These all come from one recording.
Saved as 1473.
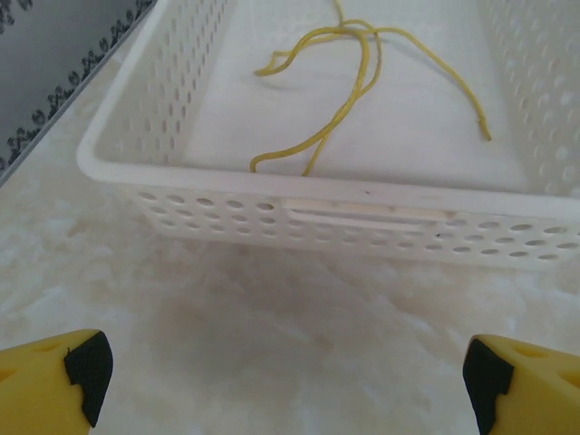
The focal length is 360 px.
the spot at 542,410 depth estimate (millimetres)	68
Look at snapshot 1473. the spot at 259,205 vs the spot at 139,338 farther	spot at 139,338
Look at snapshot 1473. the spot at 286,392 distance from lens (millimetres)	179
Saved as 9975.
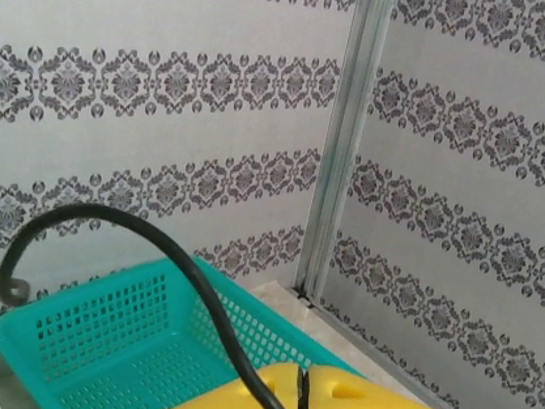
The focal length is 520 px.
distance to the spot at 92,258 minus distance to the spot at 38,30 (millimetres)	140
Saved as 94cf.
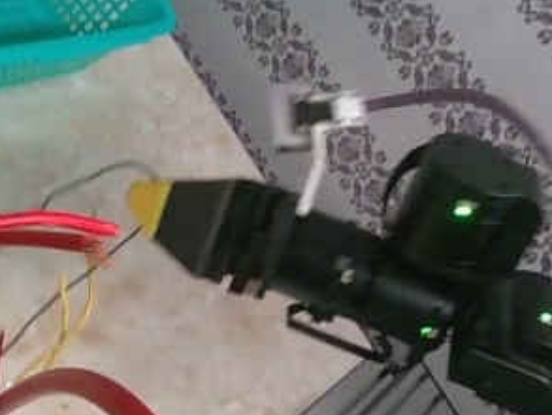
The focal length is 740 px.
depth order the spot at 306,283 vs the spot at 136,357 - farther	spot at 136,357
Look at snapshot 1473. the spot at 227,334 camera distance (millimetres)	194
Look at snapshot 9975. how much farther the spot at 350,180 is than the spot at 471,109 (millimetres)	170
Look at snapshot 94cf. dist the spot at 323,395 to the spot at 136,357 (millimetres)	221
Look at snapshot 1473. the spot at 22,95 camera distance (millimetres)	314
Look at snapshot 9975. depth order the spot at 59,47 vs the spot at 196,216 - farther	spot at 196,216
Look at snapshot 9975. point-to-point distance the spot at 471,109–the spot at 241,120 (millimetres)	290
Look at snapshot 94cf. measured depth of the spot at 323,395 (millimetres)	721
